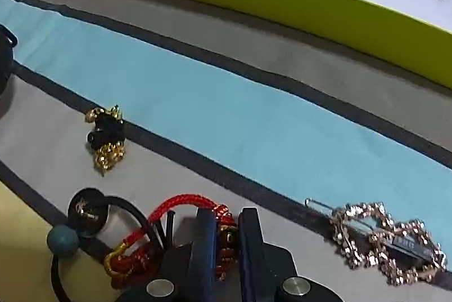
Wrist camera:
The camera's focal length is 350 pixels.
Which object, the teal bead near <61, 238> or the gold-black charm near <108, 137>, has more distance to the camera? I think the gold-black charm.
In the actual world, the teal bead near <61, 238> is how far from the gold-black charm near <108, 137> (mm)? Best guess: 46 mm.
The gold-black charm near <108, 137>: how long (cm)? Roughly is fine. I'd guess 3 cm.
